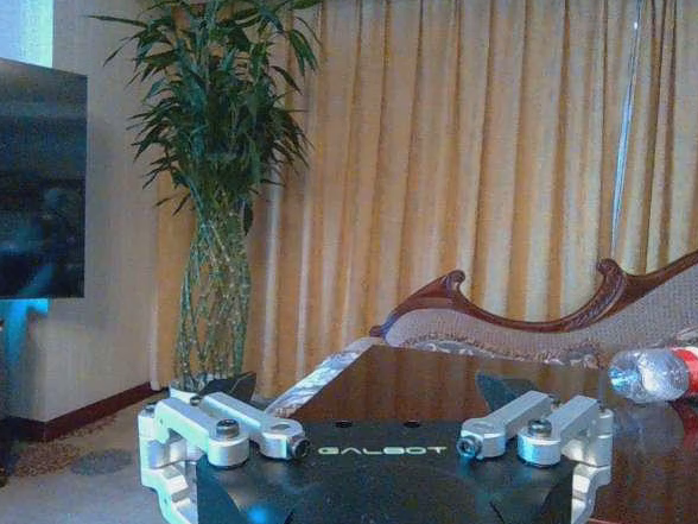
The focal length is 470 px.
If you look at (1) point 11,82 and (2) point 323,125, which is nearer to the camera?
(1) point 11,82

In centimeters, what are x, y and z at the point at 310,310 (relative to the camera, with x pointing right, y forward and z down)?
(-21.4, 259.7, 27.2)

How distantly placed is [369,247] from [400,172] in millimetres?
429

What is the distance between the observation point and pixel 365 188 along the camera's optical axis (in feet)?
8.315

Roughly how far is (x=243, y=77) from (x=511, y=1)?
4.519ft

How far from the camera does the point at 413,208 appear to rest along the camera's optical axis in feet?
8.143

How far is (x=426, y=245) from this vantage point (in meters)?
2.445

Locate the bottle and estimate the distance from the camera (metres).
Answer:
(662,373), 0.537 metres

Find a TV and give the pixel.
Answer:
(20, 176)

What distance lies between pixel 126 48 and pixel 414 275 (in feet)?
6.458

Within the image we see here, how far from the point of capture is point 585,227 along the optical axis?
224.1 cm

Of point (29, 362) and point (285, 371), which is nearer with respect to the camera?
point (29, 362)

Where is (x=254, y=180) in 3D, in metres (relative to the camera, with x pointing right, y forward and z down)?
(-0.378, 1.881, -0.328)

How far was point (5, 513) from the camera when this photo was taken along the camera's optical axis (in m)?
1.593

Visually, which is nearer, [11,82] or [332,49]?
[11,82]

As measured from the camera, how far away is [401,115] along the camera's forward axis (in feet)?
8.137

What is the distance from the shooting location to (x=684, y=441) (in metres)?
0.450

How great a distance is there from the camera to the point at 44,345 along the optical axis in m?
2.132

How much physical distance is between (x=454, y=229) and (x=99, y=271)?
1.860 m
